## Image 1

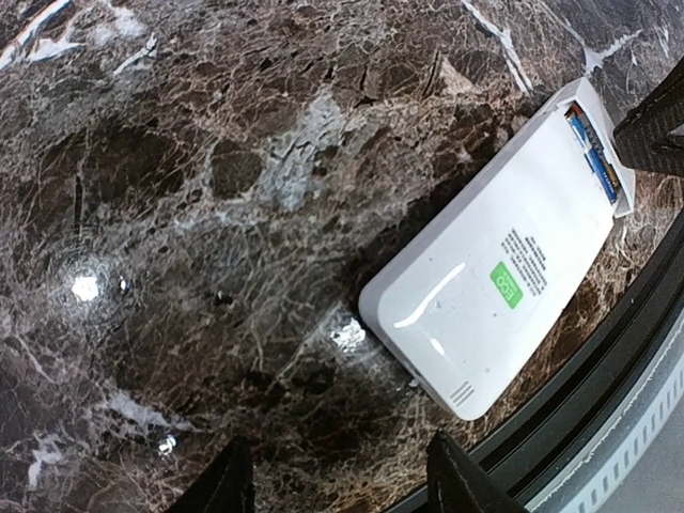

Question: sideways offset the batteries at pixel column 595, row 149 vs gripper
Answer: Looks like 0.103 m right.

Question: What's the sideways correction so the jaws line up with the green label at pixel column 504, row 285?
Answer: 0.049 m right, approximately.

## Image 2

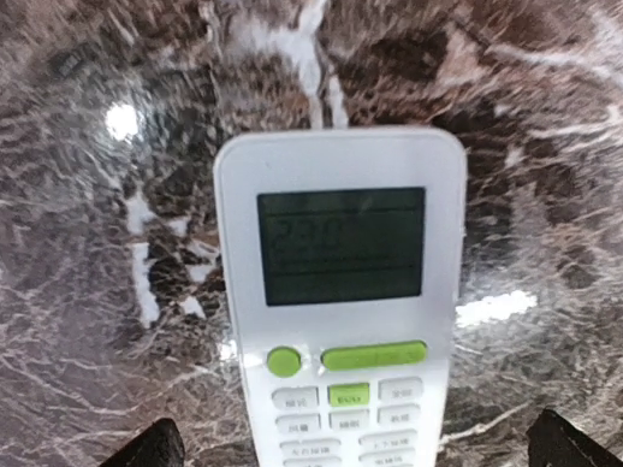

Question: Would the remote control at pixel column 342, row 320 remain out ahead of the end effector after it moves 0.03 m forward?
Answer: no

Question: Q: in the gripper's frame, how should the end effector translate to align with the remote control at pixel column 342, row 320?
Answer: Move the gripper 0.004 m left and 0.028 m up.

